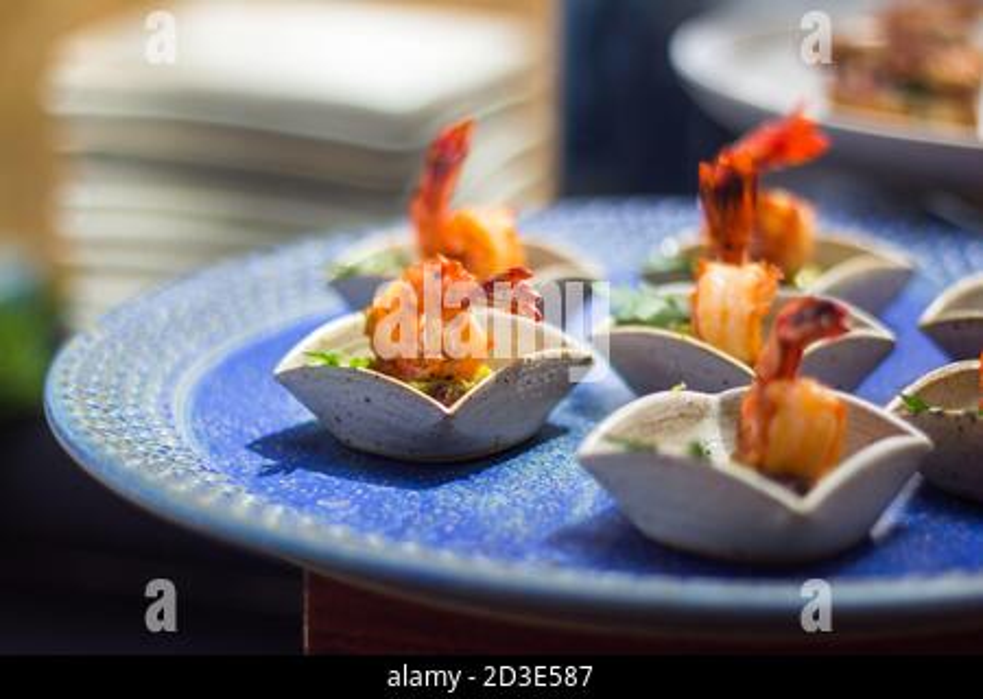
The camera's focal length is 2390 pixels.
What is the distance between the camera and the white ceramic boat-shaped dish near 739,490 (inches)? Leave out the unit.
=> 23.5
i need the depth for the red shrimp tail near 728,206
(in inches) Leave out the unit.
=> 29.0
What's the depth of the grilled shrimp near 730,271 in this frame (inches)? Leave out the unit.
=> 28.1
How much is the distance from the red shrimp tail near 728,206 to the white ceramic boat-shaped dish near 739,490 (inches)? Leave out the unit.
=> 6.3
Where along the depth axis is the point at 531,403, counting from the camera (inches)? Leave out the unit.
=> 26.9
